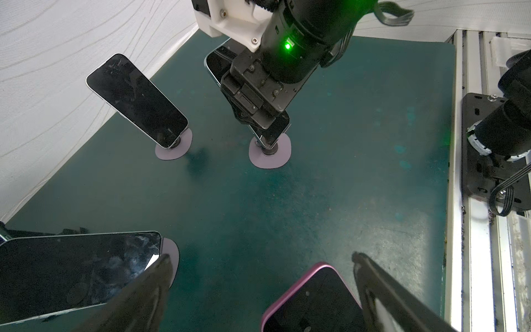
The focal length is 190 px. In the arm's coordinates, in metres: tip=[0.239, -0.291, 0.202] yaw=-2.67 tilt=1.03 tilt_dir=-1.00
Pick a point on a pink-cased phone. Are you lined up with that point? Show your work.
Pink-cased phone: pixel (310, 302)
Going straight down, the gripper lands at: (283, 277)
Gap right in the picture ≈ 0.027 m
Gap up in the picture ≈ -0.018 m
Picture right, in the arm's axes = (cos(yaw), sin(yaw)) = (cos(-2.67), sin(-2.67)) = (-0.891, -0.454)
Picture up, in the arm's axes = (-sin(yaw), cos(yaw)) = (0.454, -0.891)
Move = gap right · picture right + gap up · picture up = 0.027 · (-0.891, -0.454) + (-0.018) · (0.454, -0.891) = (-0.032, 0.004) m
New position = tip + move = (0.239, -0.291) + (-0.032, 0.004) = (0.207, -0.287) m
Distance to move = √((-0.032)² + 0.004²) = 0.032 m
Lined up (within 0.02 m)? 0.032 ≥ 0.02, so no
